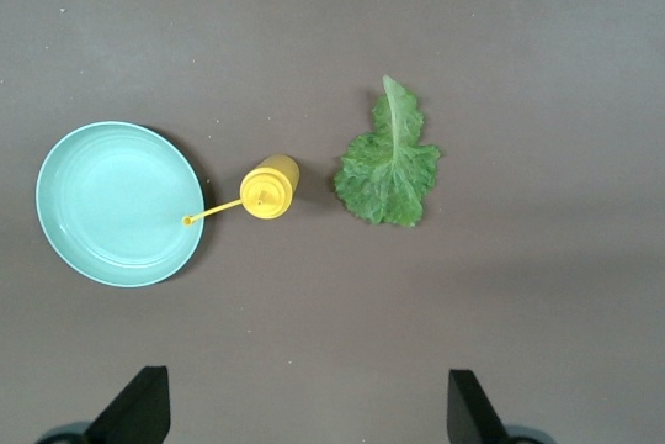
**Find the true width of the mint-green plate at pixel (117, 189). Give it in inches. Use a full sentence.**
The mint-green plate at pixel (117, 189) measures 7.8 in across.

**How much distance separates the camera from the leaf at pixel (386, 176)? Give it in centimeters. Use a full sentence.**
The leaf at pixel (386, 176) sits 54.9 cm from the camera.

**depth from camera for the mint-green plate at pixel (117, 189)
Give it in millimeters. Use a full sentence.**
The camera sees the mint-green plate at pixel (117, 189) at a depth of 571 mm.

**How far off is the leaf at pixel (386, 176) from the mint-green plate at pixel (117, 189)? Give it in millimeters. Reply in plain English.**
Straight-line distance, the mint-green plate at pixel (117, 189) to the leaf at pixel (386, 176): 322 mm.

